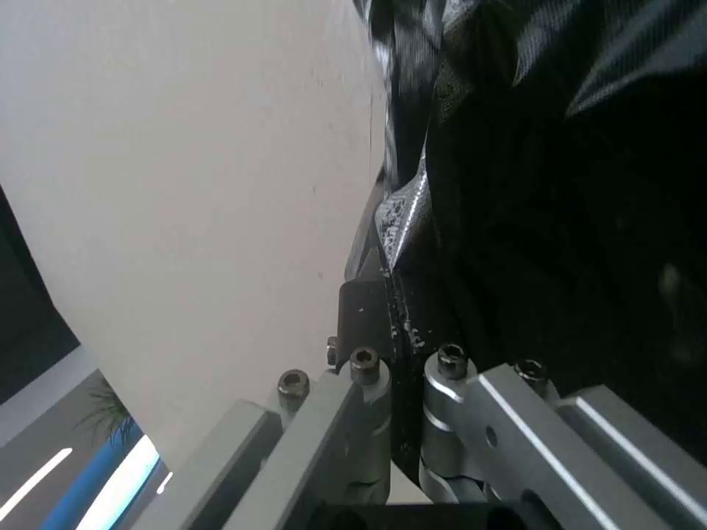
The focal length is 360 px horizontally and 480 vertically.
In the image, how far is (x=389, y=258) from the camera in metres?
0.138

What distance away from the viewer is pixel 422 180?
0.135 metres

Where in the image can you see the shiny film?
[404, 213]

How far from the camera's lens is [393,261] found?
137 millimetres

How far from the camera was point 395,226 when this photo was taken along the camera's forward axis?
0.139 meters

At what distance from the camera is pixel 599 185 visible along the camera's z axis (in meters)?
0.137

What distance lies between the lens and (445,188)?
0.132m

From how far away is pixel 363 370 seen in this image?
9.3 cm
